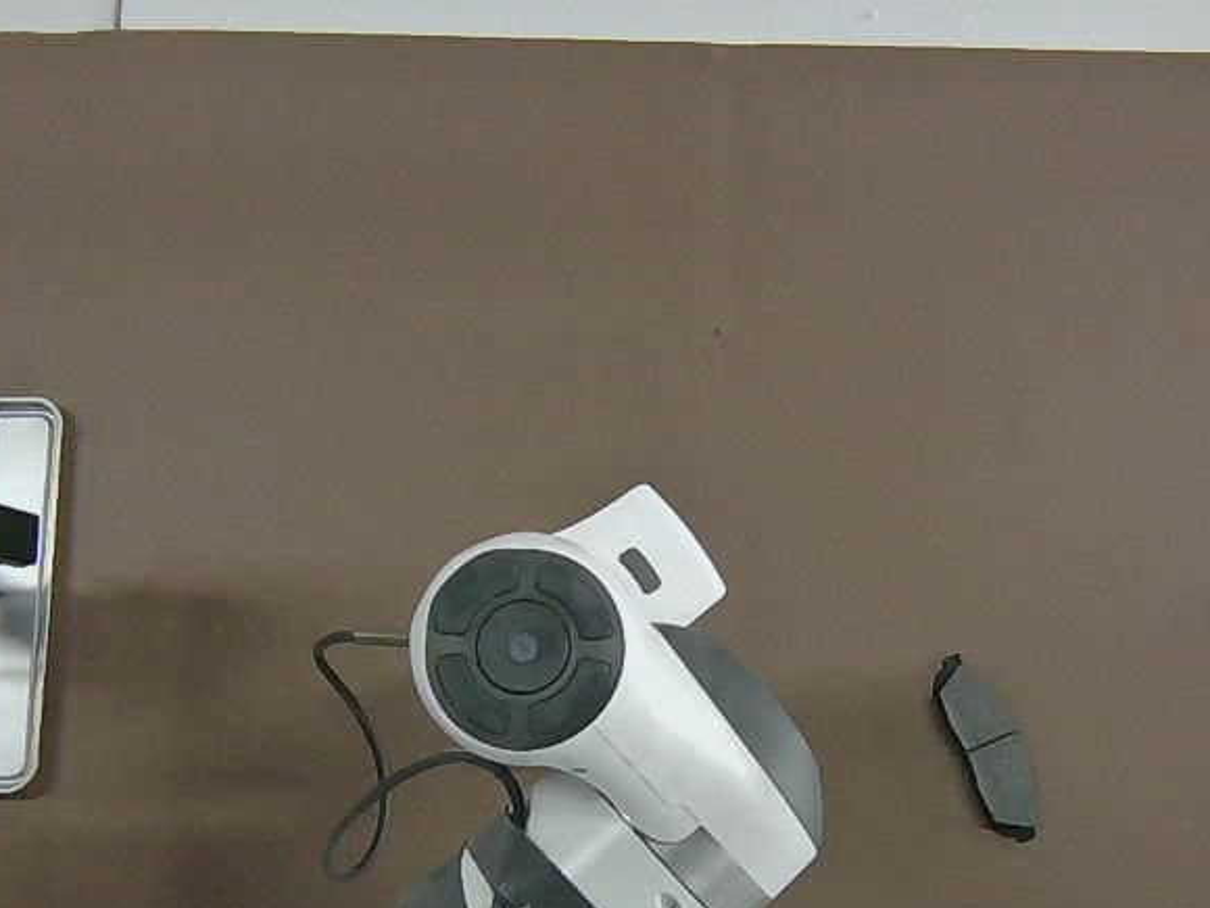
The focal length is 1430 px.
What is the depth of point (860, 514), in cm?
88.7
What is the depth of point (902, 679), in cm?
87.6
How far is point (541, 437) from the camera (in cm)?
89.3
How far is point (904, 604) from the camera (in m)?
0.884
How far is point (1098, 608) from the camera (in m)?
0.886
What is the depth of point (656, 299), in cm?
90.3
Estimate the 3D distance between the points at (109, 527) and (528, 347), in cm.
28.1
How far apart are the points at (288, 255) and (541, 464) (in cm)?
20.8
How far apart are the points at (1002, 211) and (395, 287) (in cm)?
39.1
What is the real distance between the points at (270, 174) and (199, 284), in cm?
8.6
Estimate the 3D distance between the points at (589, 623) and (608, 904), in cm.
10.6
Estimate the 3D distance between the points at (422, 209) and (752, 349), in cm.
23.1
